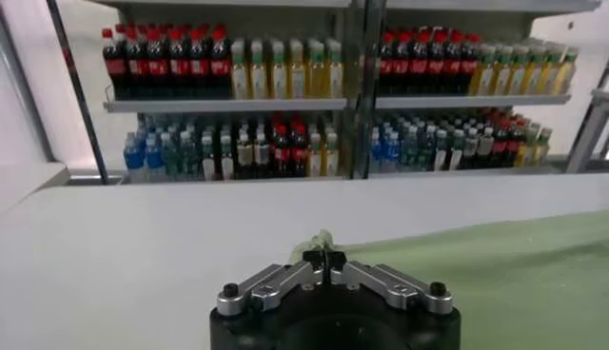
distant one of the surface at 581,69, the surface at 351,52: surface at 581,69
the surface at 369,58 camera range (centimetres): 106.7
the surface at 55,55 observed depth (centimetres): 164.0
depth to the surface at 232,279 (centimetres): 29.3
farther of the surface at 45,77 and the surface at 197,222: surface at 45,77
